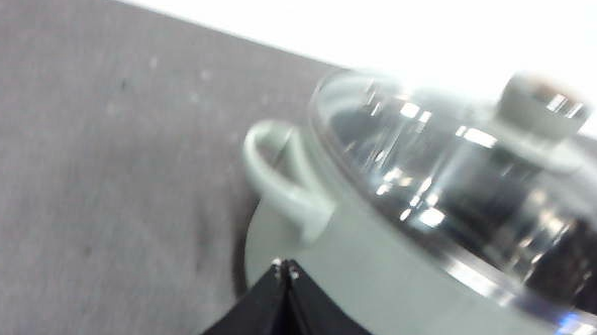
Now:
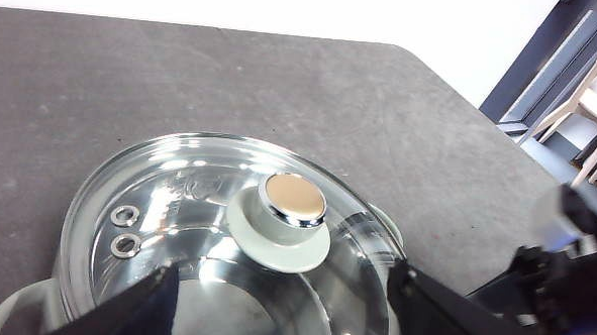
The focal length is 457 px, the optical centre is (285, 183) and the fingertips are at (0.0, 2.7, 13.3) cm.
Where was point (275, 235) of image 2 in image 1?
[528, 124]
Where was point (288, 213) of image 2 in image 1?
[548, 98]
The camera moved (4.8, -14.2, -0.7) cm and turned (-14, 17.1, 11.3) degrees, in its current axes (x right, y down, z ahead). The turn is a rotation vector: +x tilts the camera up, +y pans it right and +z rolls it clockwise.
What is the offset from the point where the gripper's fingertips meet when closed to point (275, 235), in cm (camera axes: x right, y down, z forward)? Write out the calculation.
In image 1: (528, 124)
Lens distortion: small
Corrected for the turn = (528, 124) rotated by (14, -17.1, -11.3) degrees = (358, -17)
Disparity in y = -17 - 235 = -252 px
Pixels from centre = -17 - 183 = -200 px
Depth = (focal length * move down - pixels from centre * move ahead) / disparity = (457 * (-14.2) - (-200) * (-0.7)) / (-252) = (-6489.4 - 140) / (-252) = -6629.4 / (-252) = 26.3 cm
Right of the camera = (x - centre x) * depth / focal length = (275 - 285) * 26.3 / 457 = -0.6 cm
Down from the camera = (y - centre y) * depth / focal length = (235 - 183) * 26.3 / 457 = 3.0 cm
From the fingertips = (right, down, depth) - fingertips = (-0.6, 3.0, 26.3) - (0.0, 2.7, 13.3) = (-0.6, 0.3, 13.0) cm
Between the fingers? no
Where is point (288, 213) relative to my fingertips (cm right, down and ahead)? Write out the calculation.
In image 1: (548, 98)
Lens distortion: small
Corrected for the turn = (548, 98) rotated by (14, -17.1, -11.3) degrees = (373, -46)
Disparity in y = -46 - 213 = -259 px
Pixels from centre = -46 - 183 = -229 px
Depth = (focal length * move down - pixels from centre * move ahead) / disparity = (457 * (-14.2) - (-229) * (-0.7)) / (-259) = (-6489.4 - 160.3) / (-259) = -6649.7 / (-259) = 25.7 cm
Right of the camera = (x - centre x) * depth / focal length = (288 - 285) * 25.7 / 457 = 0.2 cm
Down from the camera = (y - centre y) * depth / focal length = (213 - 183) * 25.7 / 457 = 1.7 cm
From the fingertips = (right, down, depth) - fingertips = (0.2, 1.7, 25.7) - (0.0, 2.7, 13.3) = (0.2, -1.0, 12.4) cm
Between the fingers? no
